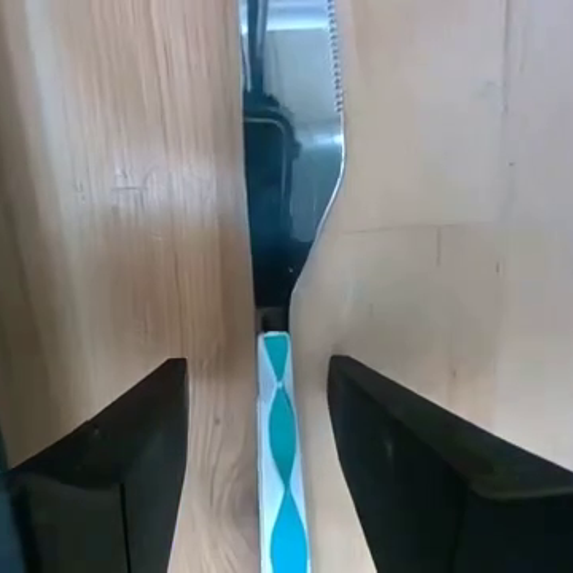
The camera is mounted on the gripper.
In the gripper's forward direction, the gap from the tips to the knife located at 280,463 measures 5 millimetres.
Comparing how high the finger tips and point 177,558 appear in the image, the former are higher.
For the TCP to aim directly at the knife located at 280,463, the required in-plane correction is 5 millimetres to the right and 25 millimetres down.
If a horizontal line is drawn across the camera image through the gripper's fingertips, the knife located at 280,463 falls below it.
